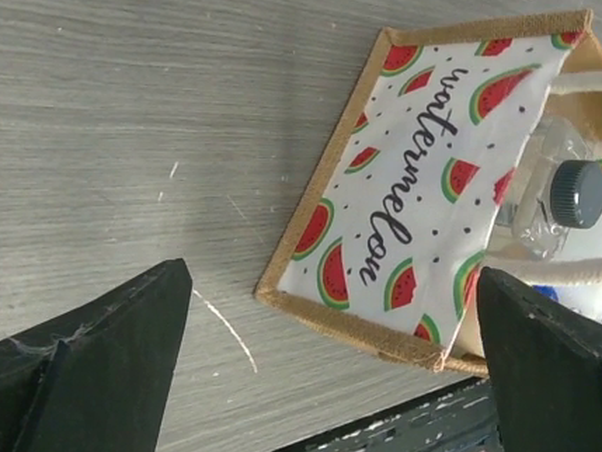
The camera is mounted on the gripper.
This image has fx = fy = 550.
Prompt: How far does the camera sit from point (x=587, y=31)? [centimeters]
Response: ~29.4 centimeters.

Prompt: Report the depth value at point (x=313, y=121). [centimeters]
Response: ~38.1 centimeters.

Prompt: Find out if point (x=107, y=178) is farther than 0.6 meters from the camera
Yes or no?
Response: No.

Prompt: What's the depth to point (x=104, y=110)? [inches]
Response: ~11.8 inches.

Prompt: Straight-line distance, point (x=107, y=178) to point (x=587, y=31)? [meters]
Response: ~0.279 meters.

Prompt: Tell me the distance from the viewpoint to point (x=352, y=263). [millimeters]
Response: ~325 millimeters.

